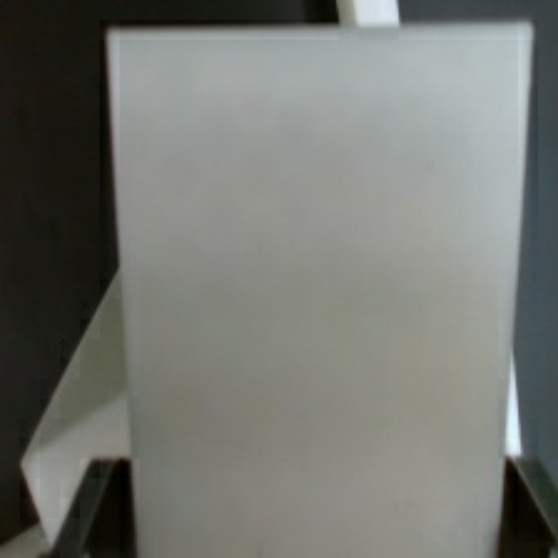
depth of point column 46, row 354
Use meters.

Somewhere near 0.223 meters.

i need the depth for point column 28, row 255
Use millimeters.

The camera is 214 millimeters from point column 28, row 255.

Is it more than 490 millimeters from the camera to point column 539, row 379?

No.

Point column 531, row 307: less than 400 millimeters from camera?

Yes.

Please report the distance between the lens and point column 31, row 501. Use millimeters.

The camera is 235 millimeters from point column 31, row 501.

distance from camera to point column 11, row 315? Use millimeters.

Around 218 millimeters.

